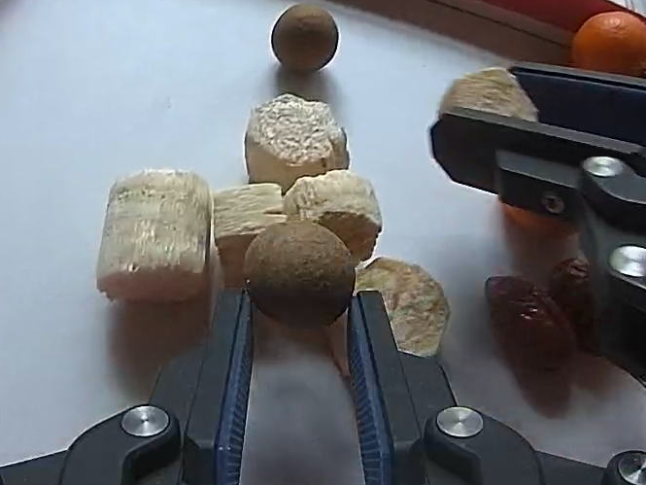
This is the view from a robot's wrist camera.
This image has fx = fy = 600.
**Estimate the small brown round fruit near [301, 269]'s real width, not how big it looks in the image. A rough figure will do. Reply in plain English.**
22 millimetres

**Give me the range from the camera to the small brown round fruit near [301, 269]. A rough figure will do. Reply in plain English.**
Roughly 118 millimetres.

